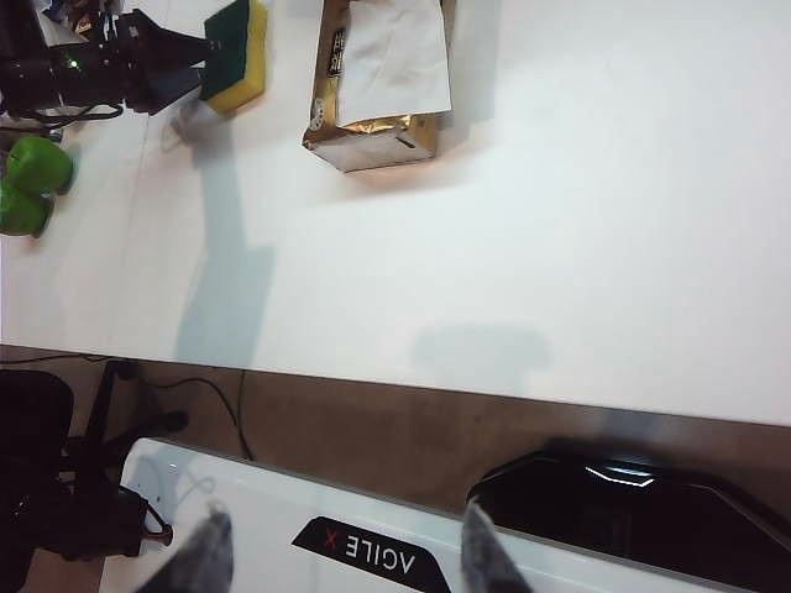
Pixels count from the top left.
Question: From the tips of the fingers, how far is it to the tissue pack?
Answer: 0.357 metres

